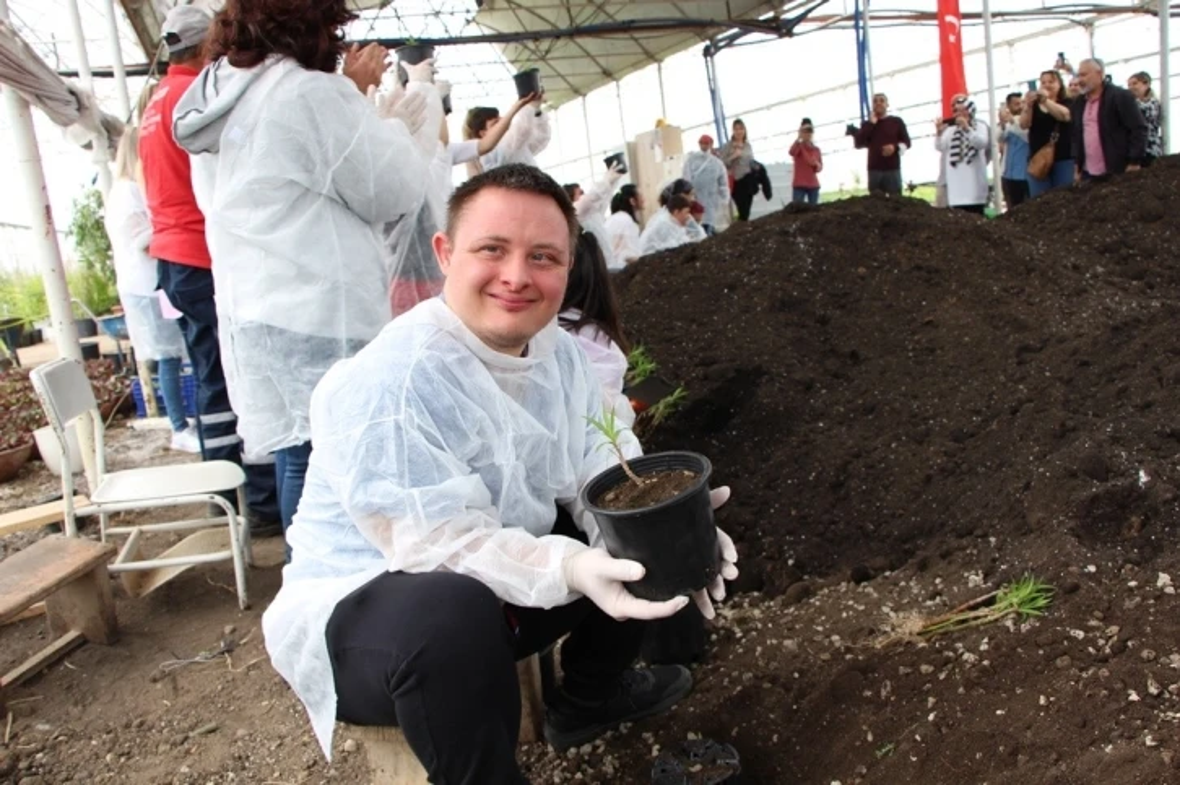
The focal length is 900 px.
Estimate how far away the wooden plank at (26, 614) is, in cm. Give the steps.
Edge pixels: (0, 623), (45, 607)
Physical size ≈ 15.9 cm
Apparent size = √((45 − 0)² + (623 − 607)²) = 48 px
Distance = focal length × physical size ÷ apparent size = 900 × 15.9 ÷ 48 = 298.1 cm
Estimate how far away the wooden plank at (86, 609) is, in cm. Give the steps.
Edge pixels: (103, 564), (103, 644)
Physical size ≈ 23.8 cm
Apparent size = 644 − 564 = 80 px
Distance = focal length × physical size ÷ apparent size = 900 × 23.8 ÷ 80 = 267.8 cm
